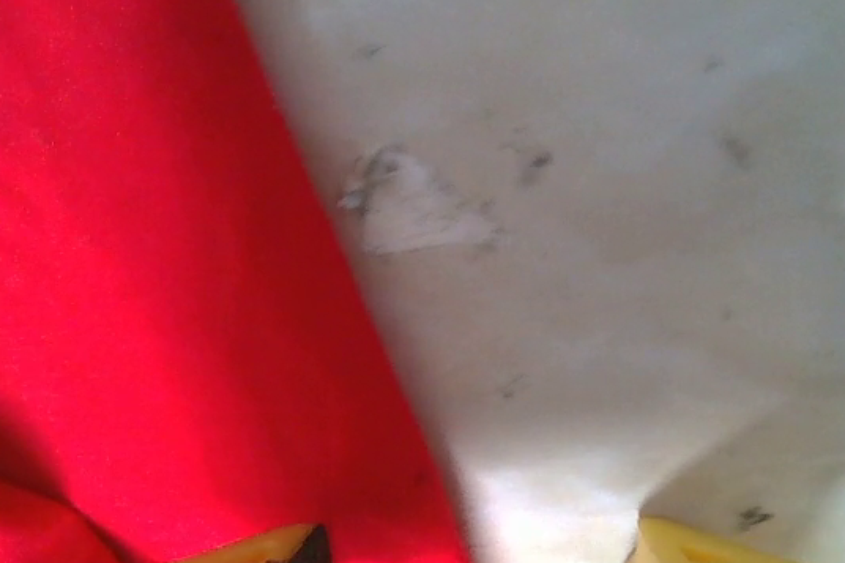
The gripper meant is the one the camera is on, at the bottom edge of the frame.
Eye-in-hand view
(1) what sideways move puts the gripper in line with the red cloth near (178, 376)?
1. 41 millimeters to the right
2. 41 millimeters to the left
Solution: 2
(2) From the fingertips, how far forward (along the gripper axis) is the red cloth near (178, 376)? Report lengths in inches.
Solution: 0.2 inches
